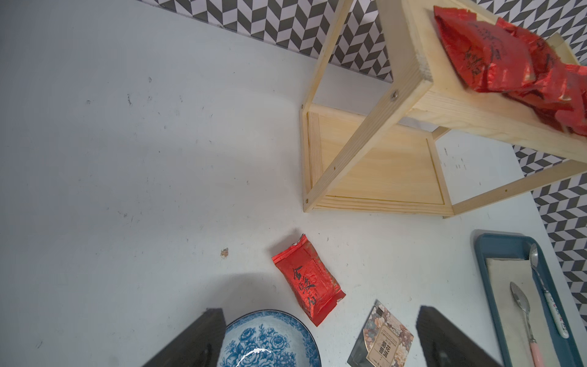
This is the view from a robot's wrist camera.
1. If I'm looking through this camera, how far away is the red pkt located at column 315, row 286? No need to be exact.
Looks like 27 centimeters.
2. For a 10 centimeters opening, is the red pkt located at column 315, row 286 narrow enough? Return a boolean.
true
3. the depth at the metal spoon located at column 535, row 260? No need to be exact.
Depth: 47 centimeters.
